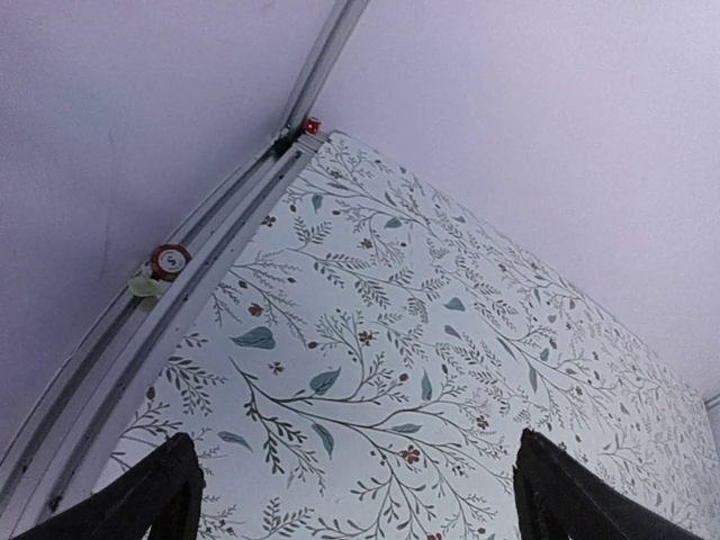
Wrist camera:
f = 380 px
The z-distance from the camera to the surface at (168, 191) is 28.3 centimetres.
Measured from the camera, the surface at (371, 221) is 42.9 centimetres away.
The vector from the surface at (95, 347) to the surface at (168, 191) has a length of 13.6 centimetres.
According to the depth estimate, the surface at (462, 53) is 42.6 centimetres from the camera.
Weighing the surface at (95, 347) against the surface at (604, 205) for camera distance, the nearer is the surface at (95, 347).
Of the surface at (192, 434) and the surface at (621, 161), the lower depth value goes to the surface at (192, 434).
